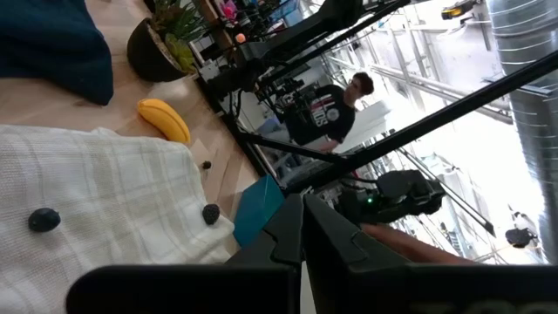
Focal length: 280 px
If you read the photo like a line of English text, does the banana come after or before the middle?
Before

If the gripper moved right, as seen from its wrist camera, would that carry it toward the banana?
No

